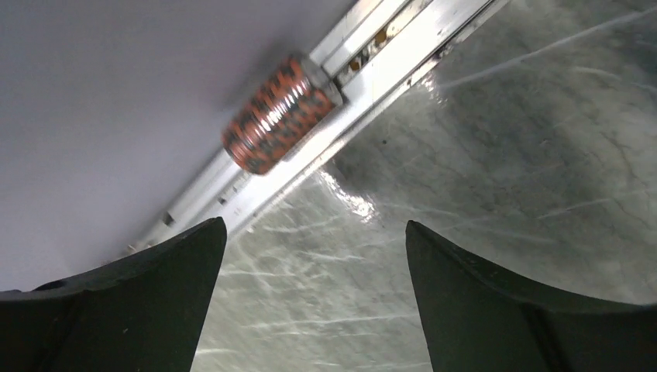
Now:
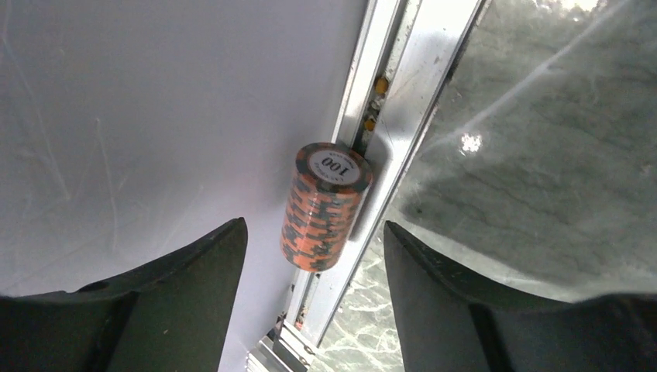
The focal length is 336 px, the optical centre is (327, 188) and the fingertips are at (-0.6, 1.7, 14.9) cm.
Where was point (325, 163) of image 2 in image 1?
[312, 71]
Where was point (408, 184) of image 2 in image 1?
[385, 117]
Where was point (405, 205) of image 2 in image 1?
[374, 134]
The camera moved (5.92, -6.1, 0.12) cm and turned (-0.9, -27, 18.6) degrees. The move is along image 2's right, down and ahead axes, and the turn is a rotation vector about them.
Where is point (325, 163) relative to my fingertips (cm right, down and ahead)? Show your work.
Match in image 1: (312, 71)
Lens distortion: small
With the camera's turn undone = (312, 71) rotated by (0.9, 27, -18.6) degrees = (434, 42)
Parallax in y = 42 - 163 = -121 px
Pixels from centre = 42 - 188 = -146 px
Depth = (focal length * move down - pixels from centre * move ahead) / parallax = (336 * (-6.1) - (-146) * 0.12) / (-121) = (-2049.6 - (-17.52)) / (-121) = -2032.08 / (-121) = 16.8 cm
Right of the camera = (x - centre x) * depth / focal length = (325 - 327) * 16.8 / 336 = -0.1 cm
Down from the camera = (y - centre y) * depth / focal length = (163 - 188) * 16.8 / 336 = -1.2 cm
Offset = (right, down, depth) - fingertips = (-0.1, -1.2, 16.8) - (-0.6, 1.7, 14.9) = (0.5, -2.9, 1.9) cm
Between the fingers? no
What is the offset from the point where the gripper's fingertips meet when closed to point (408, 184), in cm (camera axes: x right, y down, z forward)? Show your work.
Match in image 1: (385, 117)
Lens distortion: small
With the camera's turn undone = (385, 117) rotated by (0.9, 27, -18.6) degrees = (539, 49)
Parallax in y = 49 - 184 = -135 px
Pixels from centre = 49 - 188 = -139 px
Depth = (focal length * move down - pixels from centre * move ahead) / parallax = (336 * (-6.1) - (-139) * 0.12) / (-135) = (-2049.6 - (-16.68)) / (-135) = -2032.92 / (-135) = 15.1 cm
Right of the camera = (x - centre x) * depth / focal length = (408 - 327) * 15.1 / 336 = 3.6 cm
Down from the camera = (y - centre y) * depth / focal length = (184 - 188) * 15.1 / 336 = -0.2 cm
Offset = (right, down, depth) - fingertips = (3.6, -0.2, 15.1) - (-0.6, 1.7, 14.9) = (4.2, -1.9, 0.2) cm
Between the fingers? no
